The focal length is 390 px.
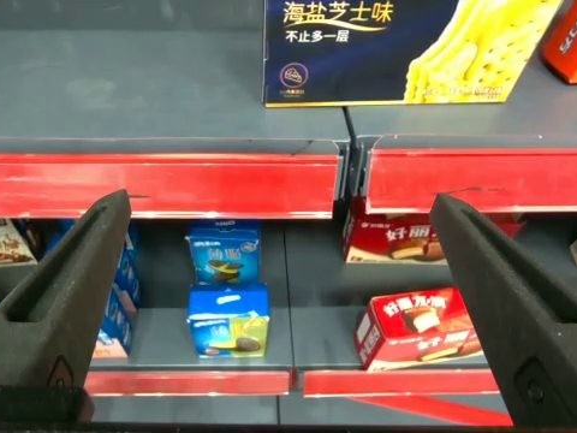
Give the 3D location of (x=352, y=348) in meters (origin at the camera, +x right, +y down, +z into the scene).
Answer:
(0.091, 0.190, 0.575)

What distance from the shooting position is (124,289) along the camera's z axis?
0.54m

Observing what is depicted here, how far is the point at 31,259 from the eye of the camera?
1.988 feet

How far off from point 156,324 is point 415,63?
1.619 feet

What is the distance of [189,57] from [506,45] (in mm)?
209

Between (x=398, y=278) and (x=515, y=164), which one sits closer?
(x=515, y=164)

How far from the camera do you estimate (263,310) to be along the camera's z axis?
46.5 cm

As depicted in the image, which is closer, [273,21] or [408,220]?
[273,21]

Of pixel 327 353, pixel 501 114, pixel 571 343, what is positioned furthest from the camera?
pixel 327 353

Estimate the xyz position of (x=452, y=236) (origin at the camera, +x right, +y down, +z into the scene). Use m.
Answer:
(0.047, 0.006, 0.117)

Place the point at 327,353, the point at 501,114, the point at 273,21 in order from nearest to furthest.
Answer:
1. the point at 273,21
2. the point at 501,114
3. the point at 327,353

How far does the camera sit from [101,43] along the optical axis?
29.5 cm

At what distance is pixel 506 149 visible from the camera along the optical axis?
9.67 inches

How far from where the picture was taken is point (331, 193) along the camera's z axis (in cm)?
24.8

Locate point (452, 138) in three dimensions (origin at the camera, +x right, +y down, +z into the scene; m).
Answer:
(0.098, -0.047, 0.244)

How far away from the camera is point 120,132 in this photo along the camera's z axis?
0.23 meters

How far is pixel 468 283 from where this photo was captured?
4.31 inches

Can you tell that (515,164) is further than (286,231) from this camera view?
No

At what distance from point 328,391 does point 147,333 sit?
27.6 cm

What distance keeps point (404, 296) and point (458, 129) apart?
1.014ft

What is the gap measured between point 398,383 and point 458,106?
436mm

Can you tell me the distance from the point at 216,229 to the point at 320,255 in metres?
0.22

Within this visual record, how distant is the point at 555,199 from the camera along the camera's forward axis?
26.2 centimetres
